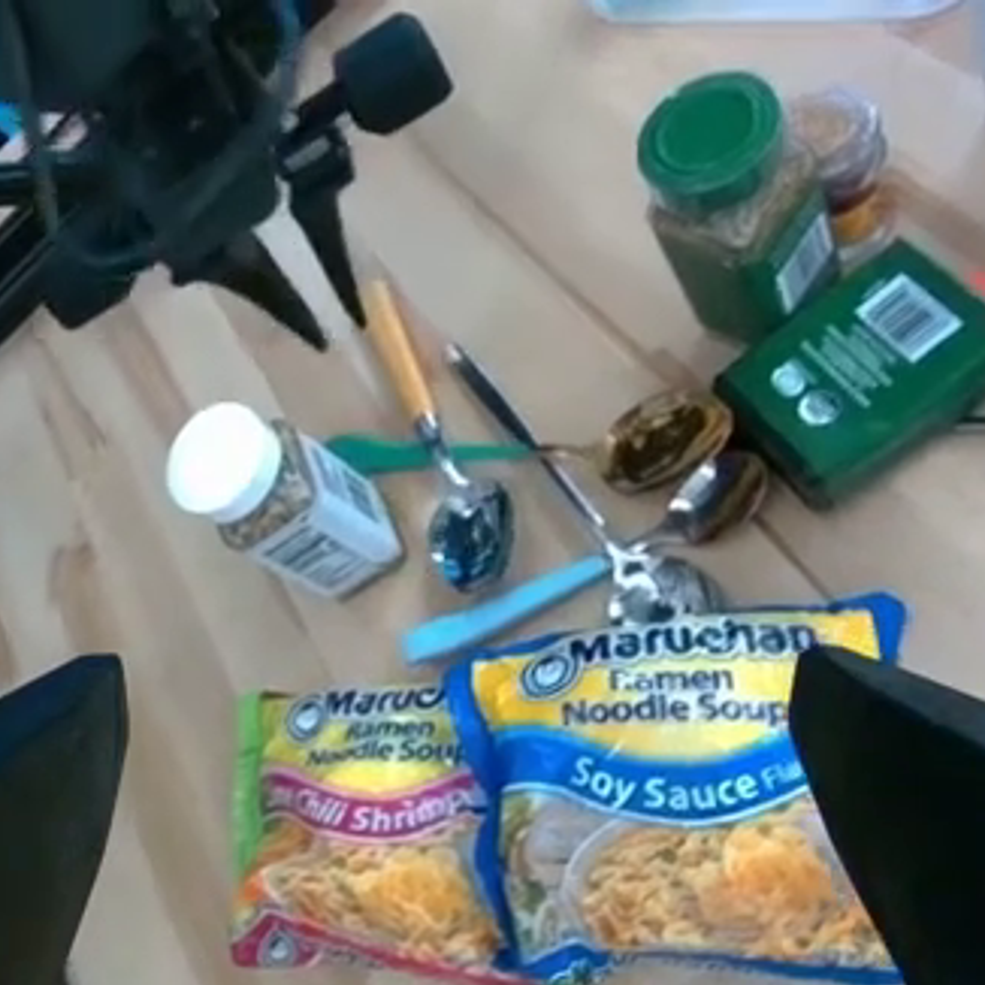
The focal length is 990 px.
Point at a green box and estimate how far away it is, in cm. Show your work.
Pixel: (874, 345)
Edges: (819, 297), (926, 439)
Apparent size = sqrt((926 - 819)**2 + (439 - 297)**2) = 178 px
Actual size ~ 6.1 cm
Depth = focal length * actual size / apparent size = 990 * 6.1 / 178 = 33.9 cm
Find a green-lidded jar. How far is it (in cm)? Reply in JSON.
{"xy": [723, 182], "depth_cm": 29.4}
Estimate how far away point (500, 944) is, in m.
0.305
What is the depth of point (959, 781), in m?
0.087
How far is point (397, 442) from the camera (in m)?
0.456
